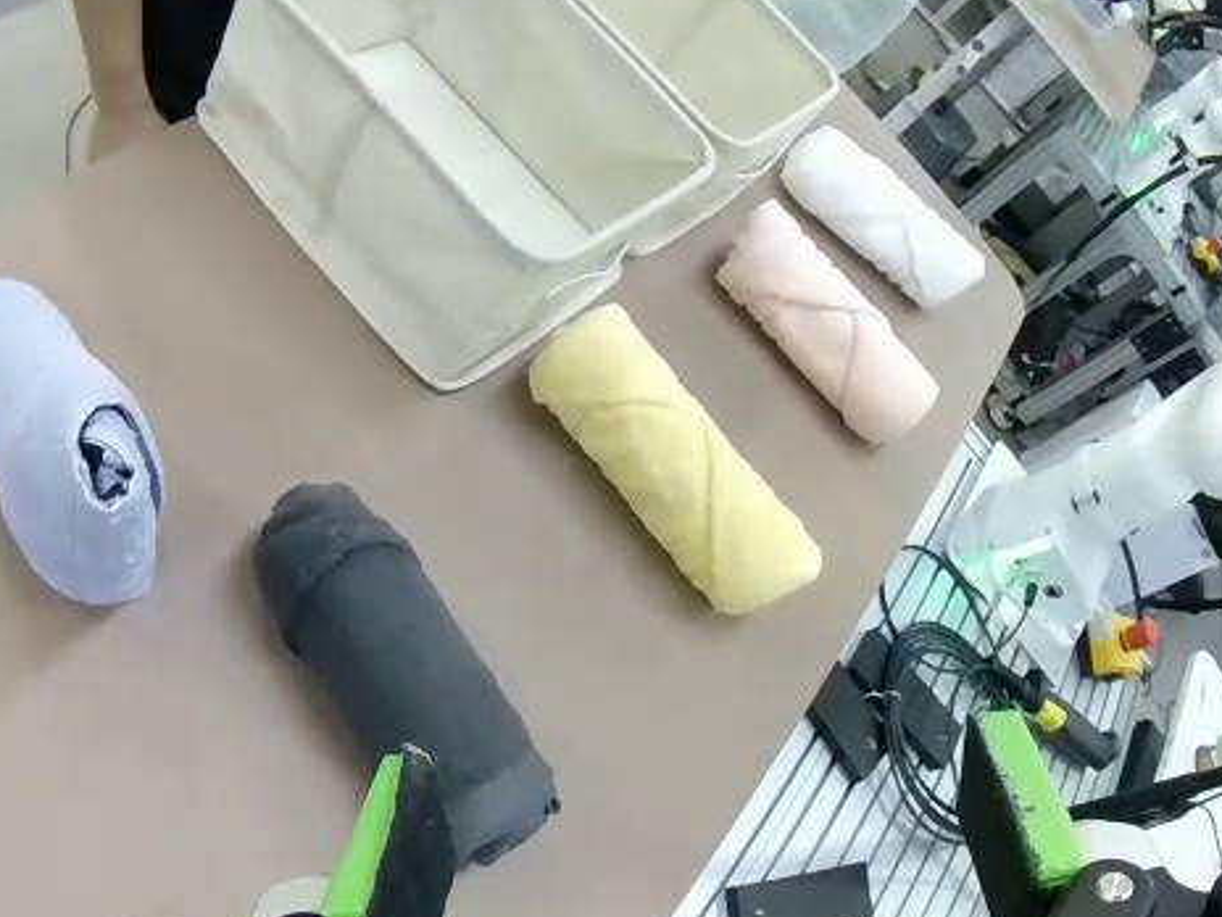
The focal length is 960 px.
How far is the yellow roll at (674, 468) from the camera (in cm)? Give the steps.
Physical size ≈ 21.7 cm
Opposite edges: (560, 332), (782, 596)
Apparent size = √((782 − 560)² + (596 − 332)²) = 345 px
Distance from the camera = focal length × physical size / apparent size = 960 × 21.7 / 345 = 60.4 cm
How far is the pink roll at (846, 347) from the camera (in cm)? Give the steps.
Physical size ≈ 21.0 cm
Opposite edges: (743, 236), (916, 424)
Apparent size = √((916 − 743)² + (424 − 236)²) = 255 px
Distance from the camera = focal length × physical size / apparent size = 960 × 21.0 / 255 = 79.1 cm
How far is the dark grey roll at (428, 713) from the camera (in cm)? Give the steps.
Physical size ≈ 20.5 cm
Opposite edges: (284, 497), (514, 843)
Apparent size = √((514 − 284)² + (843 − 497)²) = 415 px
Distance from the camera = focal length × physical size / apparent size = 960 × 20.5 / 415 = 47.4 cm
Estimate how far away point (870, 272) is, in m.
0.917
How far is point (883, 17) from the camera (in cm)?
85.8
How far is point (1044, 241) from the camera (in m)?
2.686
